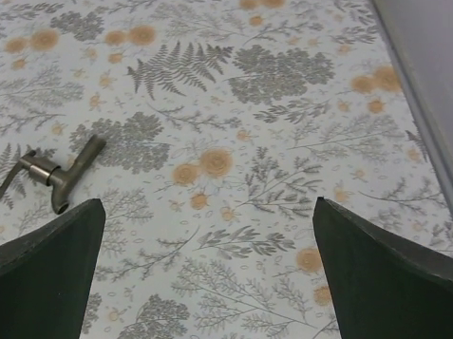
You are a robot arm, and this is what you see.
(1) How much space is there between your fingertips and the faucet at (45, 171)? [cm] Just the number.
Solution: 34.5
